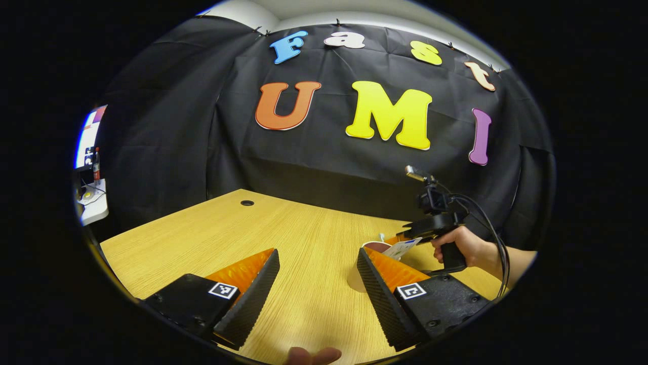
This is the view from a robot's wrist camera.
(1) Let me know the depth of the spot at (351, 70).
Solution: About 541 millimetres.
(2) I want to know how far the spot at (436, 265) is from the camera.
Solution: About 303 millimetres.
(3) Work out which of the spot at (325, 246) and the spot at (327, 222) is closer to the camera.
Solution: The spot at (325, 246).
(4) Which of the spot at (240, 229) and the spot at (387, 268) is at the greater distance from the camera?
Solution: The spot at (240, 229).
